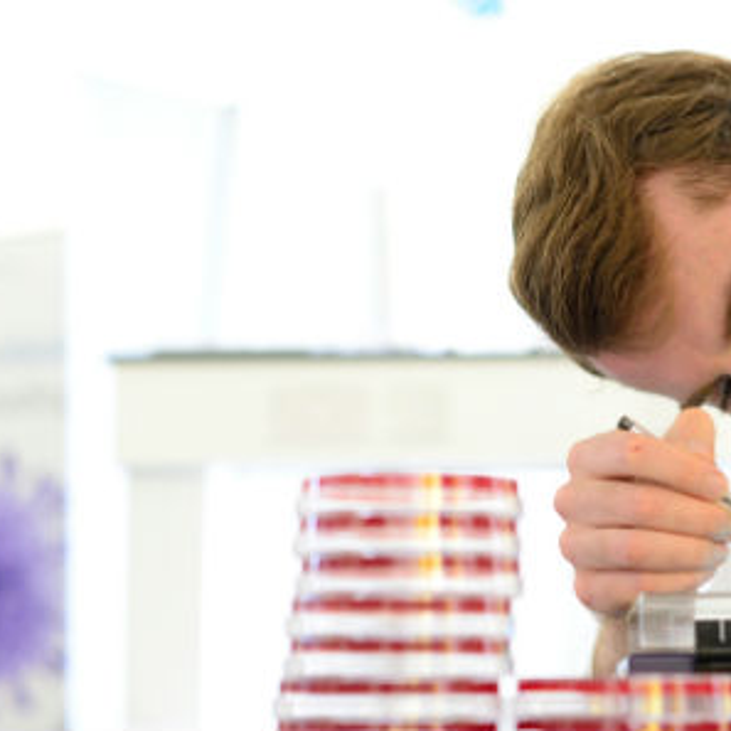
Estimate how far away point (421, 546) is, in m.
1.21
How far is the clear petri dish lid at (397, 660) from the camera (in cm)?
120.2
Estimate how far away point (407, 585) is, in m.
1.21
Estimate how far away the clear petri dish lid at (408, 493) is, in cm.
121.8
